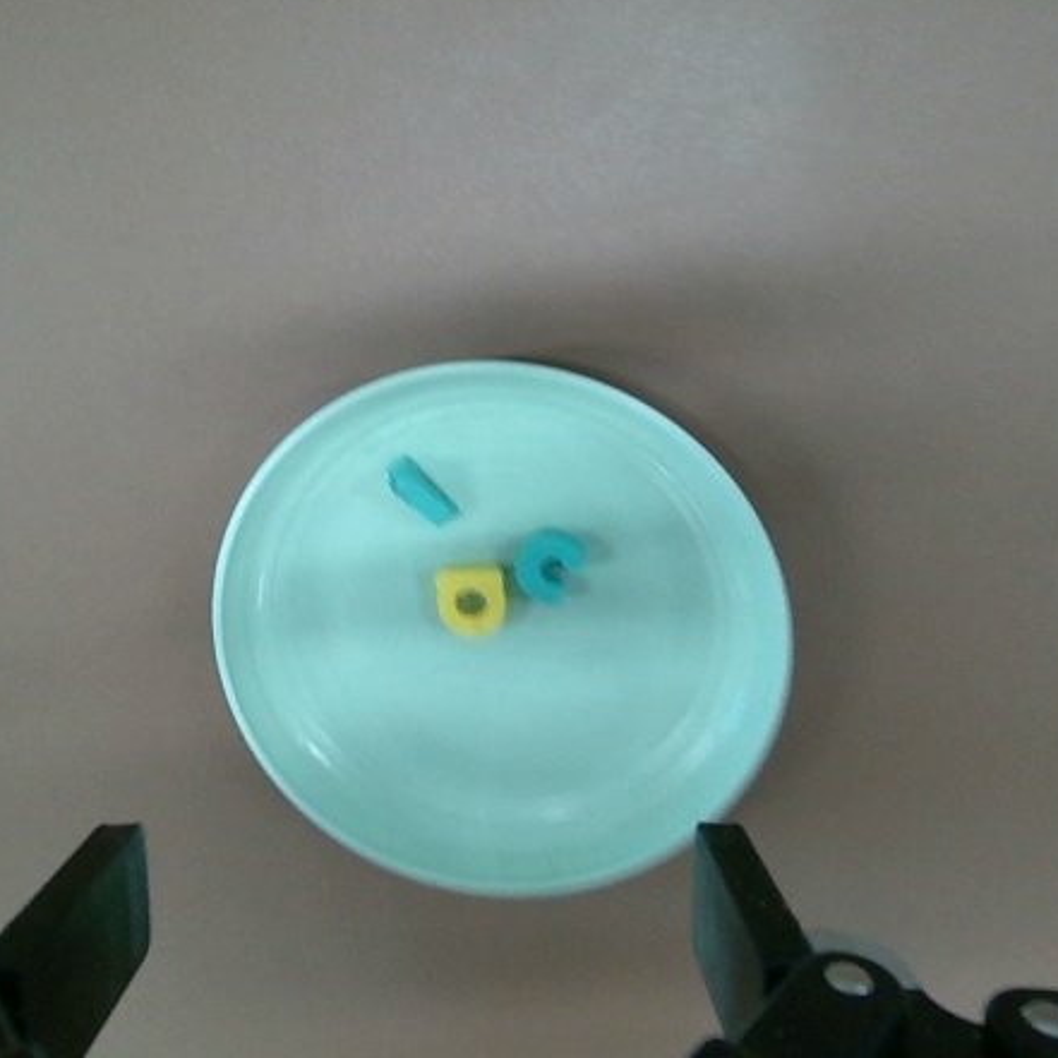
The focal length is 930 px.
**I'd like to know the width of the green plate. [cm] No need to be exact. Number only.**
19

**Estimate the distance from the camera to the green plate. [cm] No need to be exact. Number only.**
34

